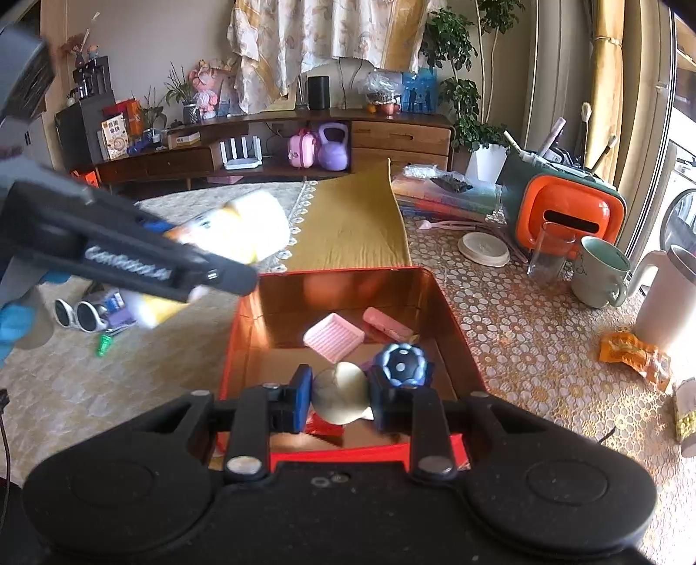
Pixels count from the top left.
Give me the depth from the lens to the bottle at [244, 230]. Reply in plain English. It's 175 millimeters away.
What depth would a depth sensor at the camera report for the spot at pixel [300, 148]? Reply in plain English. It's 1618 millimeters away.
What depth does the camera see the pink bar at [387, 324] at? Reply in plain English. Roughly 311 millimeters.
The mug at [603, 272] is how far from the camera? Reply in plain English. 316 millimeters, roughly.
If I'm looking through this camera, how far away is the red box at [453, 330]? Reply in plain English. It's 262 millimeters away.
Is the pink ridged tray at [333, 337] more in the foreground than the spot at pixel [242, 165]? Yes.
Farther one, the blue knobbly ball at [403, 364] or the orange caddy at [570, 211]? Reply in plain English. The orange caddy is the more distant one.
